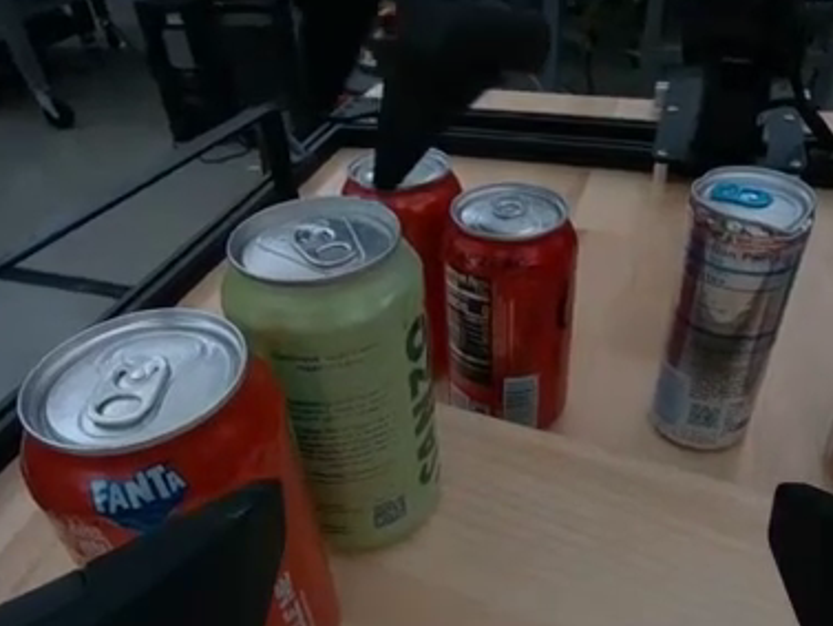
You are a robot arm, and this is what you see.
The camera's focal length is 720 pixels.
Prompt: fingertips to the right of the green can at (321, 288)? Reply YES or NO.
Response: YES

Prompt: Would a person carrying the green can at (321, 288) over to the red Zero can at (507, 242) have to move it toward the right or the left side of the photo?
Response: right

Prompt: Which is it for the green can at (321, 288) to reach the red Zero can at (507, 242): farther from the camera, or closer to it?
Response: farther

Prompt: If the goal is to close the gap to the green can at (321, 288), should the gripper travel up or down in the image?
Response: up

